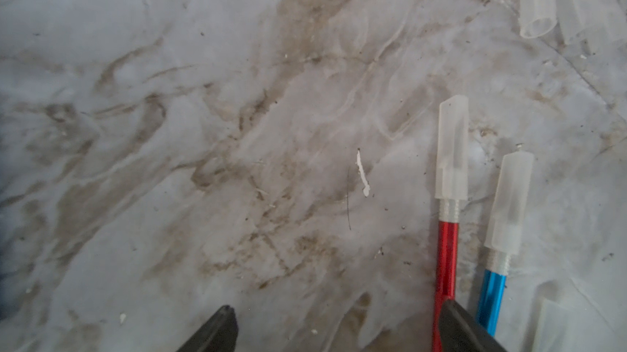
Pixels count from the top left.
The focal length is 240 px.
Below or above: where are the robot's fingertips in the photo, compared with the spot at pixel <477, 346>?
above
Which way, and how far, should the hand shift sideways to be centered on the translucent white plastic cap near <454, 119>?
right: 2.1 inches
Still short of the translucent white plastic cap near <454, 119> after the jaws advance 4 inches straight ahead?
no
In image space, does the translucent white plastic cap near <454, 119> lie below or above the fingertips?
above
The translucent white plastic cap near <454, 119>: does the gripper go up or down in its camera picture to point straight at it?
up
